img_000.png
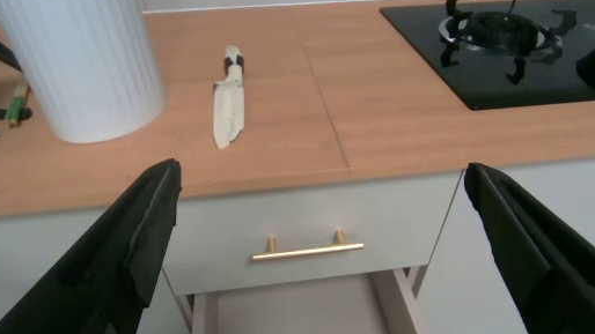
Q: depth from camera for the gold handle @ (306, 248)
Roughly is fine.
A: Roughly 43 cm.
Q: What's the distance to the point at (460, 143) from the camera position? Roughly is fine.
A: Estimated at 39 cm.
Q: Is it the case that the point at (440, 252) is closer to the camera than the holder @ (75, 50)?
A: No.
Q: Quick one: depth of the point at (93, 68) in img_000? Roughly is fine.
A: Maybe 36 cm.
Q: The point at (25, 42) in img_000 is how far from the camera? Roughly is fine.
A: It's about 33 cm away.
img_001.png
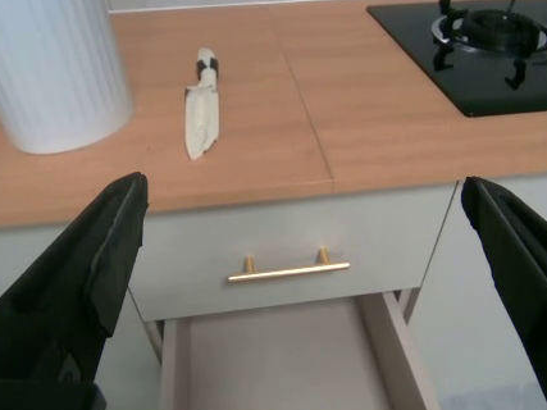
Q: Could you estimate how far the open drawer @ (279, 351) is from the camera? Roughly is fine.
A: Estimated at 60 cm.
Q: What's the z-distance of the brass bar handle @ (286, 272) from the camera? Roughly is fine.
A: Somewhere near 43 cm.
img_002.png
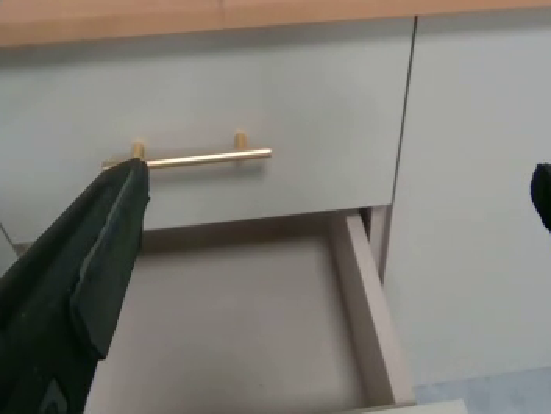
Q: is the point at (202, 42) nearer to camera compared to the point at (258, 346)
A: Yes.
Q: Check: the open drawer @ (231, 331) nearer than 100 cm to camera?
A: Yes.
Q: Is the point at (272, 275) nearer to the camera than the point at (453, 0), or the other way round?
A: The point at (453, 0) is closer.
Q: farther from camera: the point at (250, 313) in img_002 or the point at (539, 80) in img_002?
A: The point at (250, 313) in img_002, I'd say.
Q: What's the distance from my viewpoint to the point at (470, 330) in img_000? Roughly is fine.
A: Looks like 66 cm.
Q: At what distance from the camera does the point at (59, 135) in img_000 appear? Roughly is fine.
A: Around 40 cm.
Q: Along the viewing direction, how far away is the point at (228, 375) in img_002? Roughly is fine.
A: The point at (228, 375) in img_002 sits about 51 cm away.
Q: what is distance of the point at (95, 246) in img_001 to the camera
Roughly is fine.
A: Depth: 10 cm.
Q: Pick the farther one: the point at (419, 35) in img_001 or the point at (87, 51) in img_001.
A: Probably the point at (419, 35) in img_001.
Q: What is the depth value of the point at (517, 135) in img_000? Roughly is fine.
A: It's about 40 cm away.
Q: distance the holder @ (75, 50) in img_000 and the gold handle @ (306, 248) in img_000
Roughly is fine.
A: Straight line: 30 cm.
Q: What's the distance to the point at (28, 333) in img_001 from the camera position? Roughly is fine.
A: I'd estimate 7 cm.
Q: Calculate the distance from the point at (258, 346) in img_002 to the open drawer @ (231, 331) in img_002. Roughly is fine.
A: About 3 cm.
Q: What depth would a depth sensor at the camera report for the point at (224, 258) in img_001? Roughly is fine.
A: Approximately 43 cm.
